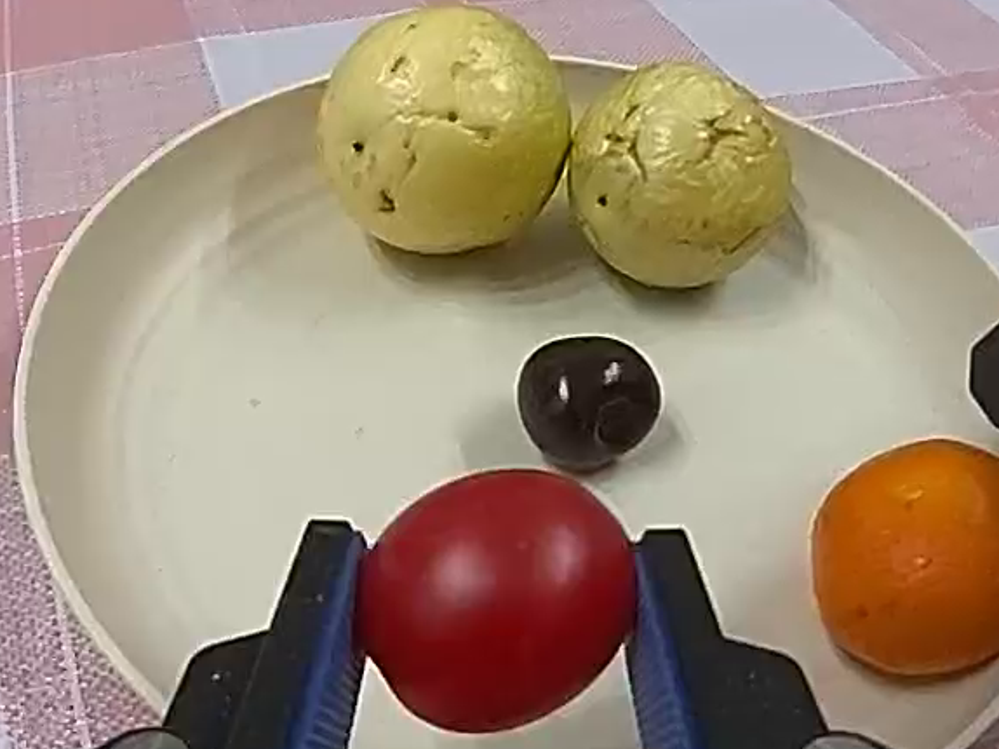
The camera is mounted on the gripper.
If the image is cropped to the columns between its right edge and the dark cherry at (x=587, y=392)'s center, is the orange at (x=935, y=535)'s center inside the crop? yes
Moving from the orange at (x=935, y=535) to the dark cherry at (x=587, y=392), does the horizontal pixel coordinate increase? no
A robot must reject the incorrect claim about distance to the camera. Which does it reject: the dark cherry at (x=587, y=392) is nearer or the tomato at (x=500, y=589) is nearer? the dark cherry is nearer
